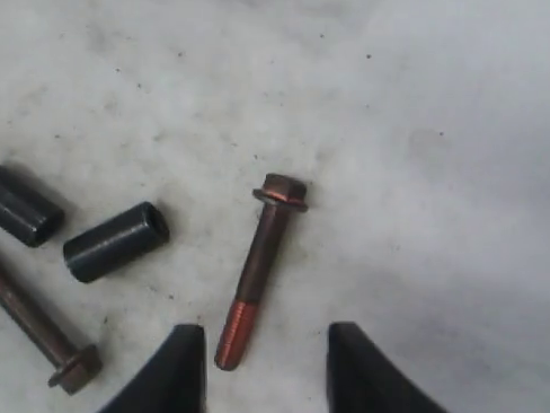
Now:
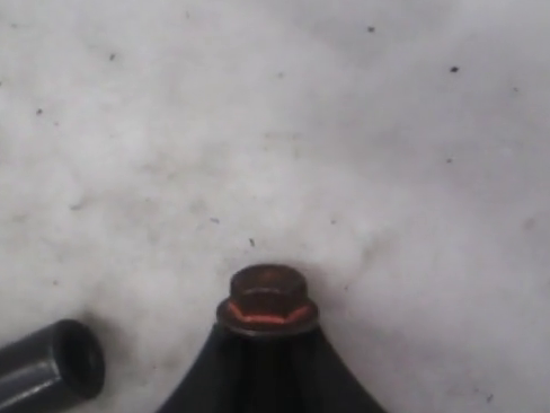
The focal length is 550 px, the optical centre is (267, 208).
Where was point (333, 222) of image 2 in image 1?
[302, 145]
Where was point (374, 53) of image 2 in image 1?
[322, 49]
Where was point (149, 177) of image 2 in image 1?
[198, 121]
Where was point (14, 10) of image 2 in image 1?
[128, 31]
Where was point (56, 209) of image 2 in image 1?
[145, 140]
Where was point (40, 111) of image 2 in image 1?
[139, 85]
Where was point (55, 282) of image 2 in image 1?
[142, 184]
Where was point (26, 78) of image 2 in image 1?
[132, 67]
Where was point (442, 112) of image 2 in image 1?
[360, 80]
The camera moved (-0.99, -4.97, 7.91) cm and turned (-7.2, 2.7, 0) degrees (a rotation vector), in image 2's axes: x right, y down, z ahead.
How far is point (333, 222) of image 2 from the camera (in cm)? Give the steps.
In image 1: (302, 145)
Lens distortion: small
Without the rotation = (302, 145) rotated by (7.2, -2.7, 0) degrees = (277, 74)
Parallax in y = 74 - 222 = -148 px
Pixels from centre = 74 - 208 = -134 px
Depth = (focal length * move down - pixels from centre * move ahead) / parallax = (550 * (-4.97) - (-134) * 7.91) / (-148) = (-2733.5 - (-1059.94)) / (-148) = -1673.56 / (-148) = 11.3 cm
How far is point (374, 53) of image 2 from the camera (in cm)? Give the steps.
In image 1: (322, 49)
Lens distortion: small
Without the rotation = (322, 49) rotated by (7.2, -2.7, 0) degrees = (298, -28)
Parallax in y = -28 - 53 = -81 px
Pixels from centre = -28 - 208 = -236 px
Depth = (focal length * move down - pixels from centre * move ahead) / parallax = (550 * (-4.97) - (-236) * 7.91) / (-81) = (-2733.5 - (-1866.76)) / (-81) = -866.74 / (-81) = 10.7 cm
